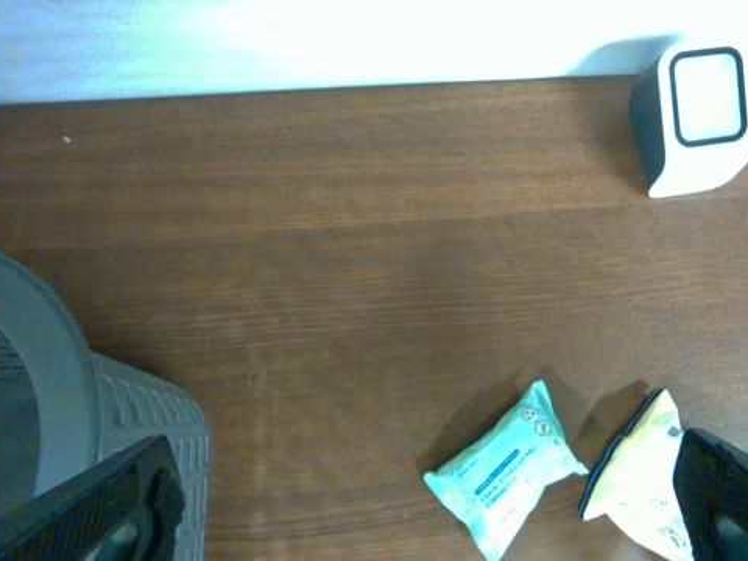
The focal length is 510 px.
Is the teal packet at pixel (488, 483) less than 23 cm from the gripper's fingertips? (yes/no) No.
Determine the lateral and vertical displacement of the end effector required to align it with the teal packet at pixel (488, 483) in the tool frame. 4.7 cm to the right; 26.0 cm down.
